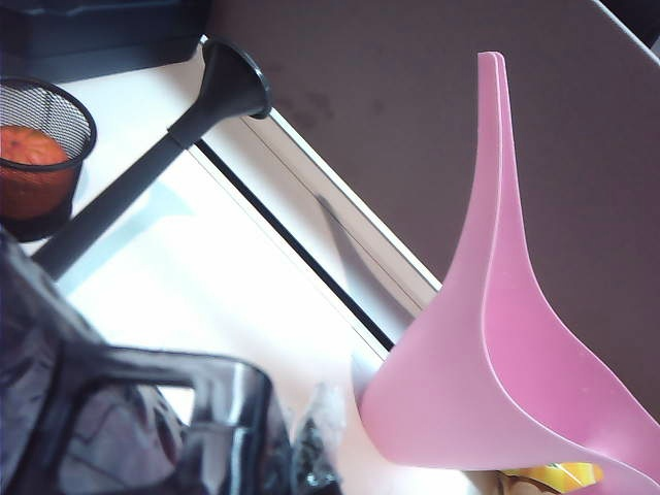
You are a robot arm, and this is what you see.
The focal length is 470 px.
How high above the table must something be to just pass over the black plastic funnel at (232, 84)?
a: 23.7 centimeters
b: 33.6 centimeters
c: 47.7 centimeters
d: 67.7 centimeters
a
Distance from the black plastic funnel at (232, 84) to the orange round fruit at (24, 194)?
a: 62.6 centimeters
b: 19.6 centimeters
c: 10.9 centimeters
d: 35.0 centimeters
b
